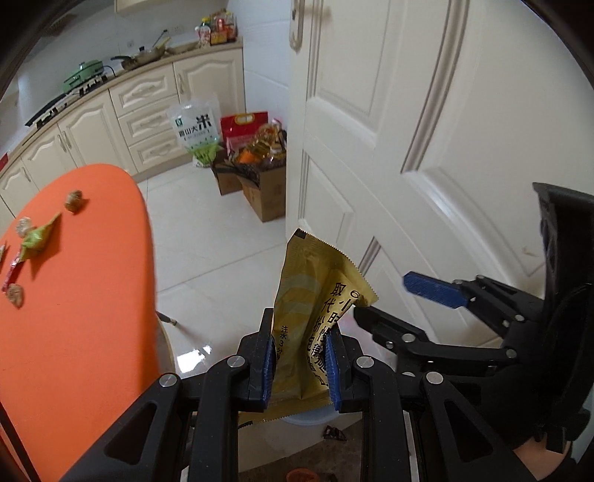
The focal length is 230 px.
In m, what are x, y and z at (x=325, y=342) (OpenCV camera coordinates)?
(0.012, 0.036, 0.096)

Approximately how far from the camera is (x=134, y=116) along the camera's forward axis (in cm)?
91.5

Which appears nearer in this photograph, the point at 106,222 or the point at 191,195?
the point at 106,222

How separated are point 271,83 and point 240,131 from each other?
0.290m

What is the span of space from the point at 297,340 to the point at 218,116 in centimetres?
145.1

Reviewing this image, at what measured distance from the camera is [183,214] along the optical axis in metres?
1.121

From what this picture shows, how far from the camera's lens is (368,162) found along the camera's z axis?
339 mm

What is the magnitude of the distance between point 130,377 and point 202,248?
0.967 meters

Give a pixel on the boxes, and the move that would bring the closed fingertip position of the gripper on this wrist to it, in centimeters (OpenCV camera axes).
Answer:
[266,192], offset (-13.7, -31.5, 82.2)

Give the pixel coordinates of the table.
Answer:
[74, 334]

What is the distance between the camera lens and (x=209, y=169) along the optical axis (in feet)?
4.439

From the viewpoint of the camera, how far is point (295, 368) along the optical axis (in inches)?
4.13

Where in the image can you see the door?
(427, 129)

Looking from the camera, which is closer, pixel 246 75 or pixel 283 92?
pixel 283 92

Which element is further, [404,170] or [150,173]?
[150,173]

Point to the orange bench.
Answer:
(82, 297)

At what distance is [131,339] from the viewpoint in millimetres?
116

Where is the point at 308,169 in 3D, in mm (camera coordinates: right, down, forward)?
(28, -241, 599)

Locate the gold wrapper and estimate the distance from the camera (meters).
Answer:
(319, 319), 0.101 meters

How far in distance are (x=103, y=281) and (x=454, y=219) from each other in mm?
352

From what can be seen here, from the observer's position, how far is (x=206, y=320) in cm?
81.5

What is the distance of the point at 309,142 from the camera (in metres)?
0.515
